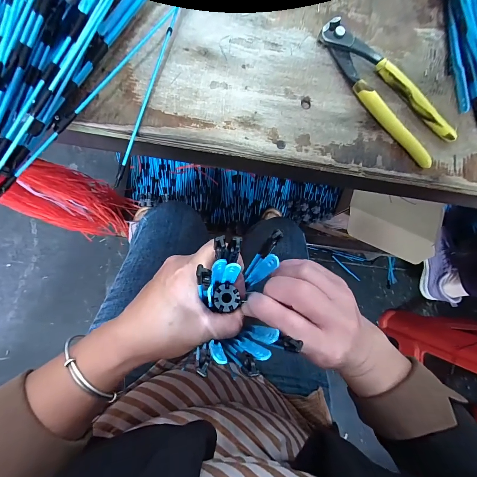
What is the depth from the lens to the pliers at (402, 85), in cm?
25.8
